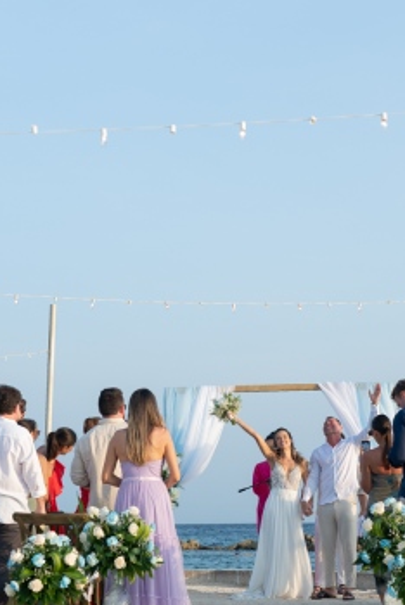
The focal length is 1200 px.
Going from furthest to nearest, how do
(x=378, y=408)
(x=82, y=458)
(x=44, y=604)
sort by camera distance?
(x=378, y=408) → (x=82, y=458) → (x=44, y=604)

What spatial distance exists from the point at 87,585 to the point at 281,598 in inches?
186

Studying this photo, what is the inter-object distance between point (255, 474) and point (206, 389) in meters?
4.36

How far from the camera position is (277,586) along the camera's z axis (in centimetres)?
1137

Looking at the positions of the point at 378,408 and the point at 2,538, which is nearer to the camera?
the point at 2,538

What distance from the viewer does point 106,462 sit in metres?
7.49

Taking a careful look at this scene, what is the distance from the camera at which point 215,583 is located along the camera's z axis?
15075 mm

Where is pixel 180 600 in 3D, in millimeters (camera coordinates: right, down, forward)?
(-136, 1858, 7419)

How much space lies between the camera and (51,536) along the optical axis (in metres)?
6.64

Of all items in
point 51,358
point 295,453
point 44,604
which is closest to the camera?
point 44,604

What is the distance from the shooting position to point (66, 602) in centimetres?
666

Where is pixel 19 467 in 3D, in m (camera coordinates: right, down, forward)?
(-1.14, 1.03, 7.52)

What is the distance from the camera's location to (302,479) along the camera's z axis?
11656mm

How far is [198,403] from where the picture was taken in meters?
16.7

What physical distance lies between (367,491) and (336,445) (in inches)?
50.3

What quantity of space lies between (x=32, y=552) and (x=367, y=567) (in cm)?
197

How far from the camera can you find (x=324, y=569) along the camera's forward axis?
1105 centimetres

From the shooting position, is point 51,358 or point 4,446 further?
point 51,358

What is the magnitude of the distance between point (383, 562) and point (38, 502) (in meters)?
2.36

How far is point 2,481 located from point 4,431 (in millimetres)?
312

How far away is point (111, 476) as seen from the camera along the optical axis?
754cm

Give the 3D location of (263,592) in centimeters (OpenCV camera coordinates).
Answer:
(59, 280, 1146)

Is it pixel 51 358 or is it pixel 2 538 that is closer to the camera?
pixel 2 538
